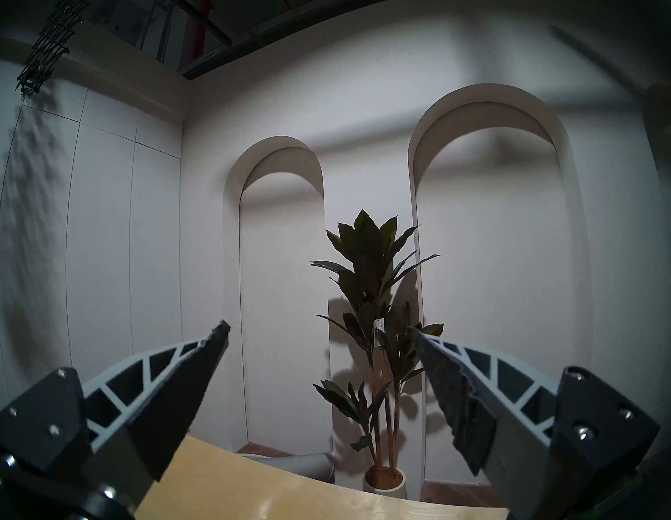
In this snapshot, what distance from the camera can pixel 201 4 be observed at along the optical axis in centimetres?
266.2

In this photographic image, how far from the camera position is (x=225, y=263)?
6.165ft

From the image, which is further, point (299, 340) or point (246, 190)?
point (246, 190)

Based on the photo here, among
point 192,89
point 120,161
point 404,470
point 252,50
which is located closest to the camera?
point 404,470

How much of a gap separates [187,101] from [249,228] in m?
1.25

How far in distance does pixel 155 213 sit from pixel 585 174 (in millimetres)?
2538

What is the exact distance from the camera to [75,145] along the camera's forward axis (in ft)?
4.12

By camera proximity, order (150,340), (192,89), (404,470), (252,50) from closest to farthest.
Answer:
(404,470) → (150,340) → (252,50) → (192,89)

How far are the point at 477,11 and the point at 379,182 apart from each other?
119.5 centimetres

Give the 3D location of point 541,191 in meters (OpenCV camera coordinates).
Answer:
(1.077, -0.355, 1.316)

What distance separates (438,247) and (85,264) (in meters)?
2.01

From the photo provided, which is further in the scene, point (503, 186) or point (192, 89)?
point (192, 89)

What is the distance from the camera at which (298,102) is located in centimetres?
168.1

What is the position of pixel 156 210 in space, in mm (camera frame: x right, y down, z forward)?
(-1270, -352, 1801)

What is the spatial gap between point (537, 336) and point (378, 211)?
1050mm

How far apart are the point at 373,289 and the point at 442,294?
1.634ft

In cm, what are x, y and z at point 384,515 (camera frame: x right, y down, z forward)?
(10.2, 50.8, 46.2)

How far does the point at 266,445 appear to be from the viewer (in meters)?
1.87

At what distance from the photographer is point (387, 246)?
118.7cm

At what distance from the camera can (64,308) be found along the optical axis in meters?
1.19

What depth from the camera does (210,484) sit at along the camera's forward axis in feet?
1.82

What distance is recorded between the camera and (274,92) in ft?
5.78

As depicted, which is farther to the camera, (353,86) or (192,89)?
(192,89)
